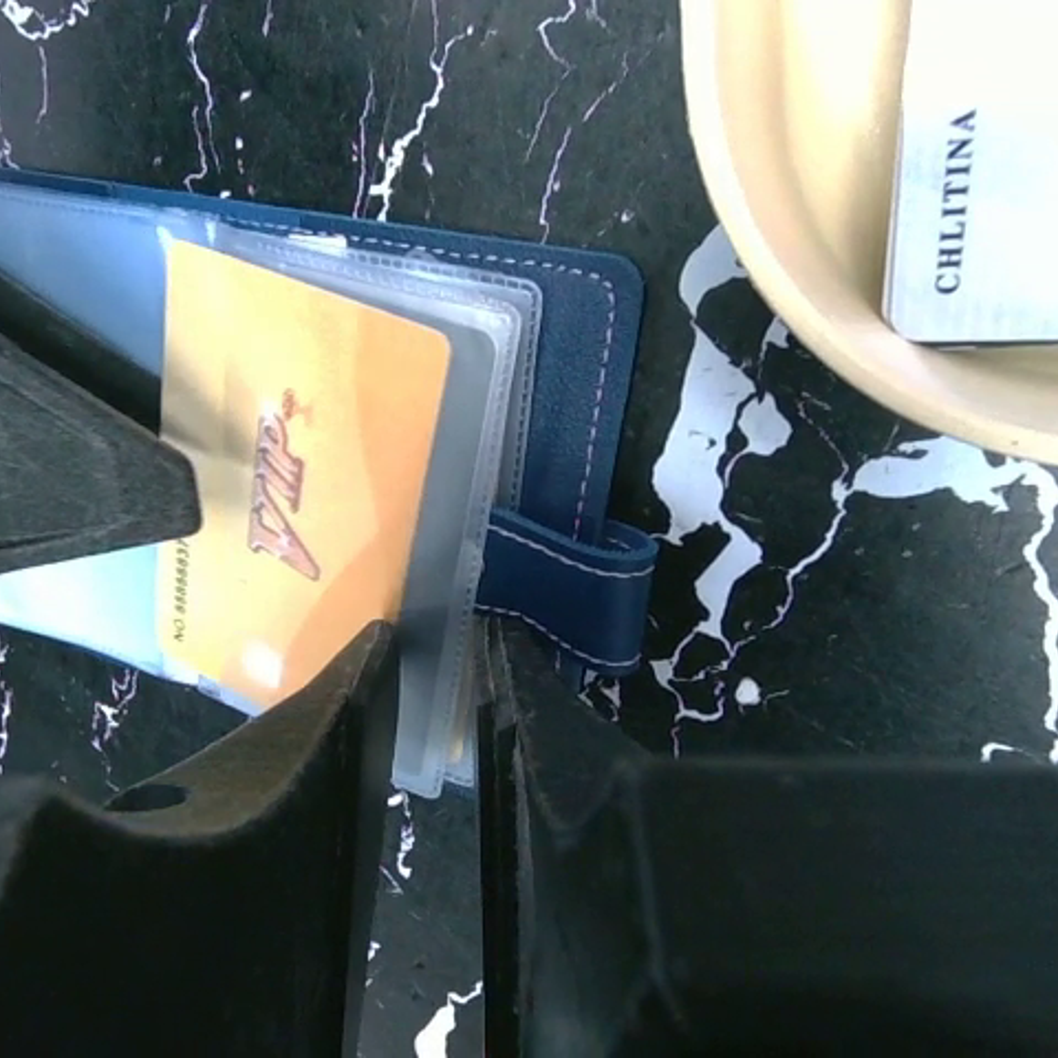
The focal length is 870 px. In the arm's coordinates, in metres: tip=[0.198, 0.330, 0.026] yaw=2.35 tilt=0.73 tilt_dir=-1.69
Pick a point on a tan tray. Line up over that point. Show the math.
Tan tray: pixel (792, 78)
Spot straight below the gripper: (434, 635)
Gap right in the picture ≈ 0.050 m
Gap up in the picture ≈ 0.082 m
Picture right, in the arm's axes = (cos(yaw), sin(yaw)) = (cos(2.35), sin(2.35)) = (-0.703, 0.711)
Picture up, in the arm's axes = (-sin(yaw), cos(yaw)) = (-0.711, -0.703)
Move = gap right * picture right + gap up * picture up = 0.050 * (-0.703, 0.711) + 0.082 * (-0.711, -0.703) = (-0.093, -0.022) m
Target = tip + move = (0.198, 0.330) + (-0.093, -0.022) = (0.105, 0.308) m
Distance to move = sqrt((-0.093)^2 + (-0.022)^2) = 0.096 m
Lined up before the move (within 0.02 m)? 0.096 >= 0.02, so no
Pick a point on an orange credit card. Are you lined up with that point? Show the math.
Orange credit card: pixel (300, 391)
Spot straight below the gripper: (434, 635)
Gap right in the picture ≈ -0.024 m
Gap up in the picture ≈ 0.040 m
Picture right, in the arm's axes = (cos(yaw), sin(yaw)) = (cos(2.35), sin(2.35)) = (-0.703, 0.711)
Picture up, in the arm's axes = (-sin(yaw), cos(yaw)) = (-0.711, -0.703)
Move = gap right * picture right + gap up * picture up = -0.024 * (-0.703, 0.711) + 0.040 * (-0.711, -0.703) = (-0.012, -0.045) m
Target = tip + move = (0.198, 0.330) + (-0.012, -0.045) = (0.186, 0.285) m
Distance to move = sqrt((-0.012)^2 + (-0.045)^2) = 0.047 m
Lined up (within 0.02 m)? 0.047 >= 0.02, so no
